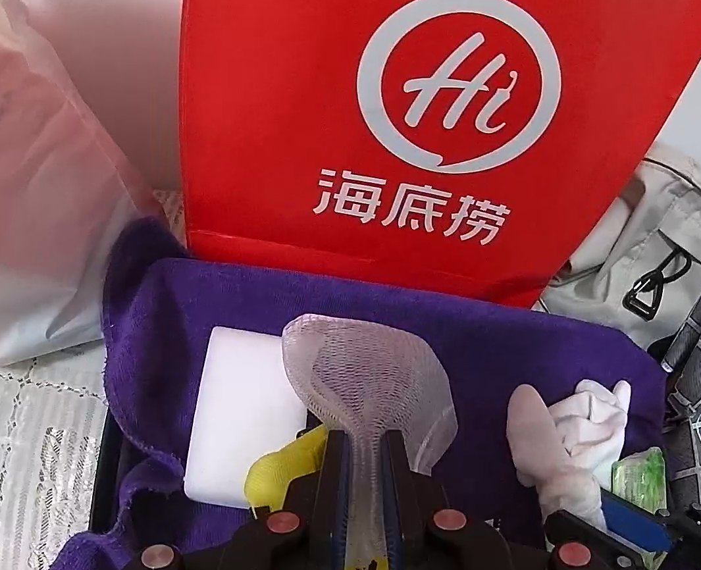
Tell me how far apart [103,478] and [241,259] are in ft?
0.435

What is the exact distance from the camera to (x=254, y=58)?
0.135 meters

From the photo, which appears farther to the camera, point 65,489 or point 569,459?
point 569,459

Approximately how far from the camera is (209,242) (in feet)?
0.682

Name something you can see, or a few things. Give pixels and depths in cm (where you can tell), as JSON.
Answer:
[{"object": "white sponge block", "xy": [236, 415], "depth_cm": 15.6}, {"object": "white mesh pouch", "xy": [368, 369]}, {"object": "red paper bag", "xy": [434, 79], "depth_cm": 14.3}]

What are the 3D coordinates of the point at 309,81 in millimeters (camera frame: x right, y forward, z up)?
(-16, 144, 80)

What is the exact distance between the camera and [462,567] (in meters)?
0.058

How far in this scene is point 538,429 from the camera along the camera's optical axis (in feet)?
0.621

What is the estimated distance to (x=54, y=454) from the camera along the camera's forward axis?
151 mm

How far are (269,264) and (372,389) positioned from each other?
11.3 centimetres

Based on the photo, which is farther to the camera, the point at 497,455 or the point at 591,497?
the point at 497,455

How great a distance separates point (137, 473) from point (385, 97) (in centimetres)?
17.7

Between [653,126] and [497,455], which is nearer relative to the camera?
[653,126]

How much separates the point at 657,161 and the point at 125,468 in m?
0.338

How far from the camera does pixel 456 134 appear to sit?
0.530 feet

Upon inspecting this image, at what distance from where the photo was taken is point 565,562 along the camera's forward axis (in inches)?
2.14

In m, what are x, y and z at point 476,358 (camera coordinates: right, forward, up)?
(0.080, 0.244, -0.045)

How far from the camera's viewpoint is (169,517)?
0.449 feet
